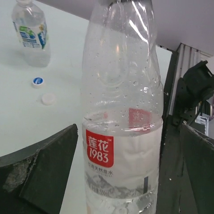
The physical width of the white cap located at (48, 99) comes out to 1.4 inches.
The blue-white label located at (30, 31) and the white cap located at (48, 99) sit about 6.7 inches from each other.
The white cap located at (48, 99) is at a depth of 18.4 inches.
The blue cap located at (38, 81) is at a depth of 18.8 inches.
